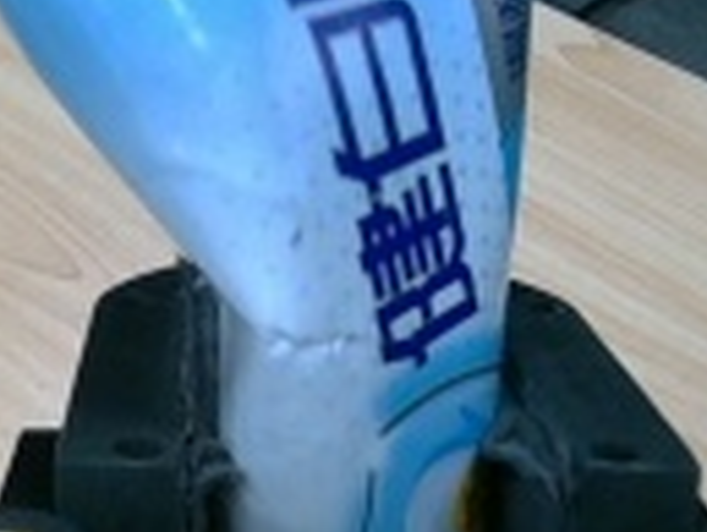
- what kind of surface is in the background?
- light wood-grain surface
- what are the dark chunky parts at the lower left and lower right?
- the gripper's fingers
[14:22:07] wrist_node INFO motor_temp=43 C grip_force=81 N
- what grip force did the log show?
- 81 N
- Is the tube at (304, 85) less than 40 millimeters away from where the picture was taken? True or false?
- False
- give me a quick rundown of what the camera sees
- A shiny white and light blue package, likely a squeeze tube, sits between two black gripper fingers. It has large dark blue characters printed on it and a crease across the front. Behind it is a light wood-grain surface, with something dark in the top right corner.
